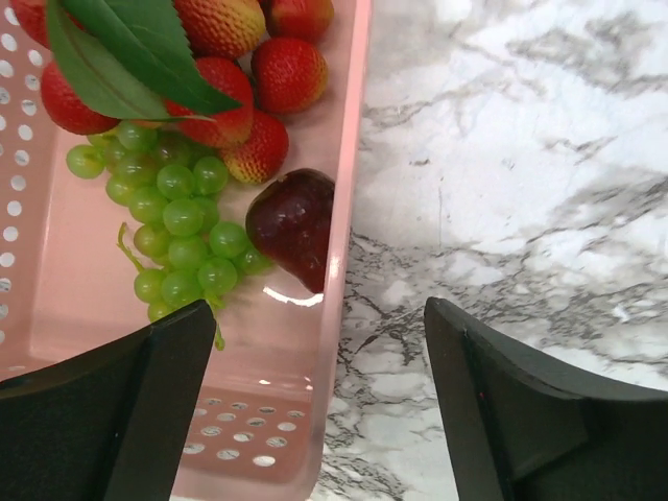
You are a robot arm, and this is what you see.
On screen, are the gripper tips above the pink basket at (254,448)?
yes
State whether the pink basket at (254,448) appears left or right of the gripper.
left
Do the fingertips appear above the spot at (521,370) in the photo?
yes
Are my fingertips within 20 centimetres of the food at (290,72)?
yes
